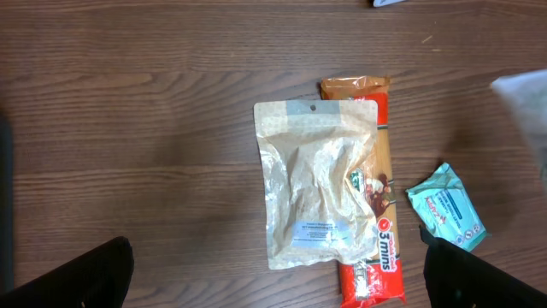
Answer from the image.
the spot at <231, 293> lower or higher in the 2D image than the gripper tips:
lower
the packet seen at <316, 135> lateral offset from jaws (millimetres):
53 to the right
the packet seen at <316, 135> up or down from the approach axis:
down
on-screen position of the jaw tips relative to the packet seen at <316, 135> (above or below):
below
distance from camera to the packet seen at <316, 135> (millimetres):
354
